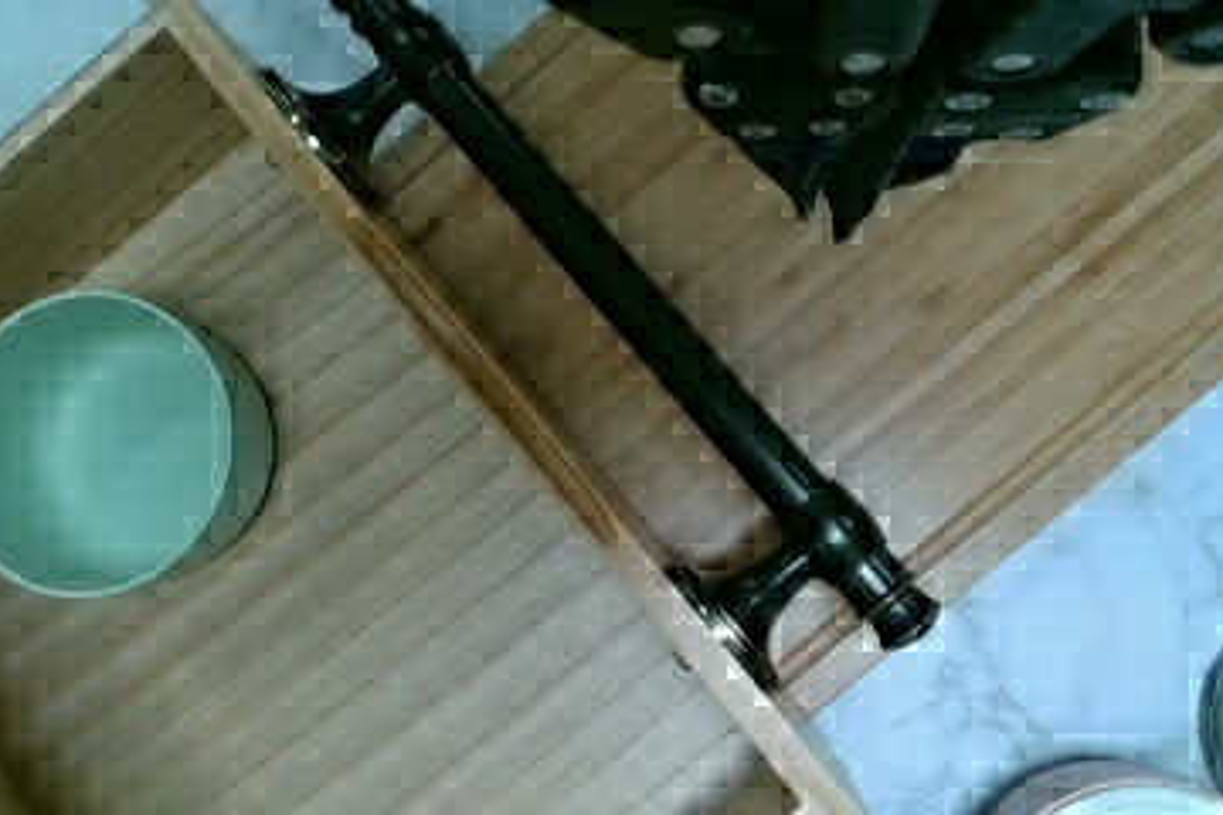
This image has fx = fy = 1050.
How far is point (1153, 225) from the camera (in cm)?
42.2
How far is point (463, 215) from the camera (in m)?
0.45
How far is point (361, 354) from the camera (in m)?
0.44
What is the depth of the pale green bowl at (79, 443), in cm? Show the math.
Actual size ≈ 11.9 cm
Edges: (53, 295), (152, 577)
Size in the image = √((152 − 53)² + (577 − 295)²) = 299 px
Distance from the camera = focal length × actual size / size in the image = 1050 × 11.9 / 299 = 41.8 cm
